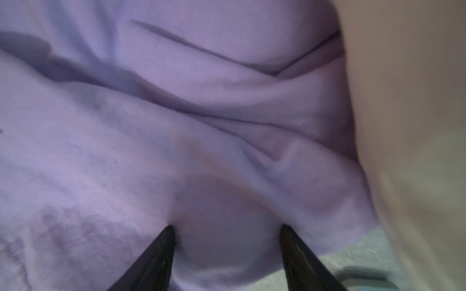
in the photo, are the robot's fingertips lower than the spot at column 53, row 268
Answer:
no
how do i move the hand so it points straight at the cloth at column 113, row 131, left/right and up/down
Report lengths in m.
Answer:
0.054 m left / 0.056 m up
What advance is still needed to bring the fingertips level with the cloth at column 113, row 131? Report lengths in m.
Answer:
0.012 m
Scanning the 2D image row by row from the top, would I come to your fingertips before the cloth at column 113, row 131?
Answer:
no
